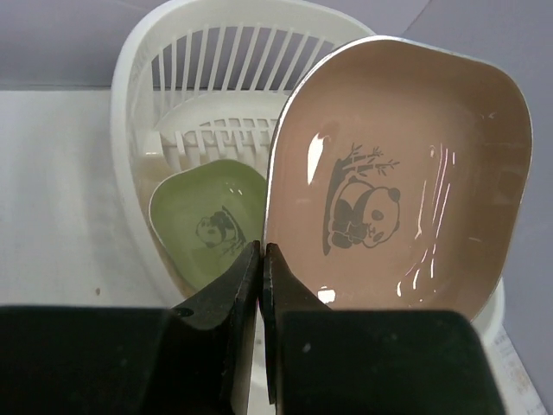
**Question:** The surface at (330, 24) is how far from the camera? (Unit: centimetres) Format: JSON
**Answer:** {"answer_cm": 41.1}

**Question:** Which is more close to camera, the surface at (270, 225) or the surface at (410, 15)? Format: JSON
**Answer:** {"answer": "surface at (270, 225)"}

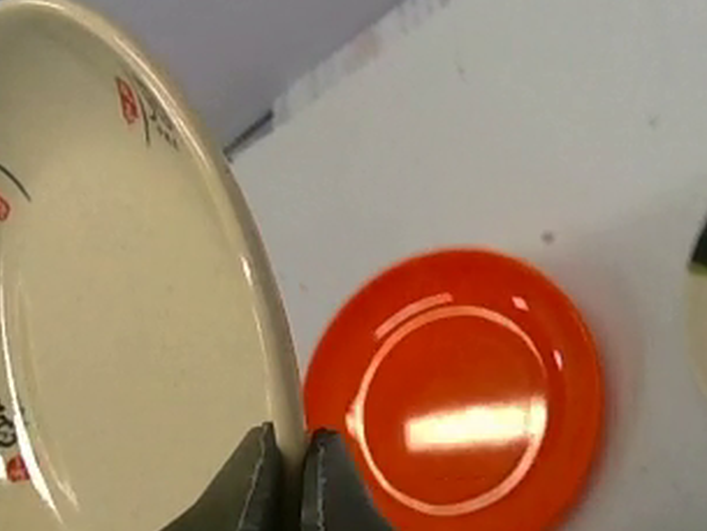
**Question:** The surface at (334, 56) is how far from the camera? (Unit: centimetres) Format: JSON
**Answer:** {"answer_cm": 73.6}

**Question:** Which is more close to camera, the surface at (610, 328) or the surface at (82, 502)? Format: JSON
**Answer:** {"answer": "surface at (82, 502)"}

